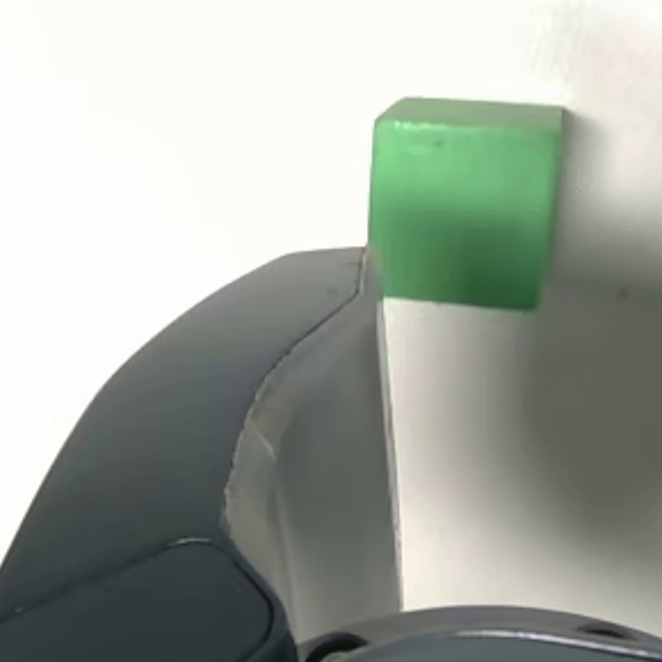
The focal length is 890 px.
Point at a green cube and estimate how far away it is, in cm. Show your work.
Pixel: (464, 172)
Opposite edges: (371, 194), (553, 209)
Span in the image = sqrt((553 - 371)^2 + (209 - 194)^2) = 183 px
Actual span: about 3.9 cm
Depth = focal length * actual span / span in the image = 890 * 3.9 / 183 = 19.0 cm
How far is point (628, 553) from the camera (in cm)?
26.1
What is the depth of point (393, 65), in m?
0.222
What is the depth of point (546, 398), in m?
0.248
